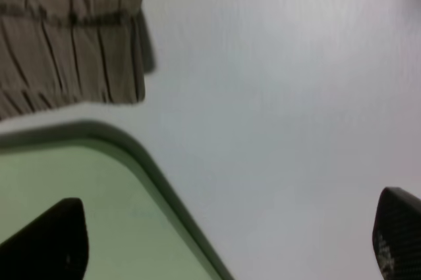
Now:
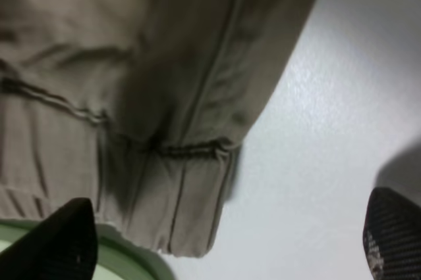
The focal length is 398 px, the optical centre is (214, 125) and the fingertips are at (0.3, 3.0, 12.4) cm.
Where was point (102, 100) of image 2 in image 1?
out of view
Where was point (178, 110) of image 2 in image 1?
out of view
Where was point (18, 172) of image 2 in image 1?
[5, 73]
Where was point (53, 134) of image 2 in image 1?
[17, 36]
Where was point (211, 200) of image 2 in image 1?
[127, 56]
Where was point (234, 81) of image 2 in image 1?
out of view
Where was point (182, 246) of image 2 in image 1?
[119, 96]
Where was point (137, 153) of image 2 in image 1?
[65, 28]
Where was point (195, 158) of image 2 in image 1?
[104, 25]
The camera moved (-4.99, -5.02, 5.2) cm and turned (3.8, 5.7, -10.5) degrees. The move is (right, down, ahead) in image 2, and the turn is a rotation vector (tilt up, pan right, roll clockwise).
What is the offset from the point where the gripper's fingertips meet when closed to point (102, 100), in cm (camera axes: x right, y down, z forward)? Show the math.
Same point in image 1: out of view, so can't triangulate
Depth ≈ 11.5 cm
Right of the camera = (x − centre x) × depth / focal length = (102 − 214) × 11.5 / 398 = -3.2 cm
Down from the camera = (y − centre y) × depth / focal length = (100 − 125) × 11.5 / 398 = -0.7 cm
From the fingertips = (right, down, depth) − fingertips = (-3.2, -0.7, 11.5) − (0.3, 3.0, 12.4) = (-3.5, -3.7, -0.9) cm
Would closing now pinch that exact spot? no
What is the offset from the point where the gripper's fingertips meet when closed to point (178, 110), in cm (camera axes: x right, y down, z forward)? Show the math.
Same point in image 1: out of view, so can't triangulate
Depth ≈ 10.4 cm
Right of the camera = (x − centre x) × depth / focal length = (178 − 214) × 10.4 / 398 = -0.9 cm
Down from the camera = (y − centre y) × depth / focal length = (110 − 125) × 10.4 / 398 = -0.4 cm
From the fingertips = (right, down, depth) − fingertips = (-0.9, -0.4, 10.4) − (0.3, 3.0, 12.4) = (-1.2, -3.4, -2.0) cm
Would closing now pinch that exact spot? no
